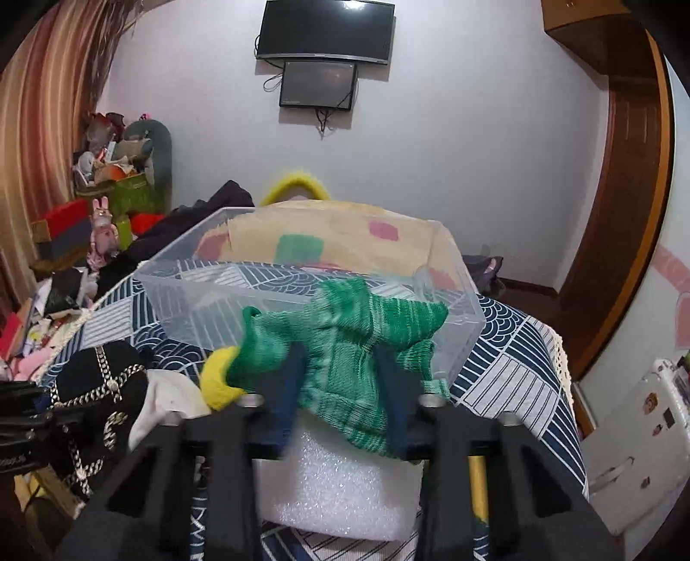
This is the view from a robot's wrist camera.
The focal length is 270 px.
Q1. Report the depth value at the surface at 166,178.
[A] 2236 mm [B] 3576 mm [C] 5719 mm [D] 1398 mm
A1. D

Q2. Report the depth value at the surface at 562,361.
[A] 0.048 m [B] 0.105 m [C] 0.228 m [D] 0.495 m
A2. C

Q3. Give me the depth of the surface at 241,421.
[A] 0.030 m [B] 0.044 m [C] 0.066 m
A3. C

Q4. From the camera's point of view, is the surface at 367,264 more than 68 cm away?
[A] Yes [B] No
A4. B

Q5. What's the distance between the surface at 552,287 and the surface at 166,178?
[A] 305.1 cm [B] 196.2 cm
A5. A

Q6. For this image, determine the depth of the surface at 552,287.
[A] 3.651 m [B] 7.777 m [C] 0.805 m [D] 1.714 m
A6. D

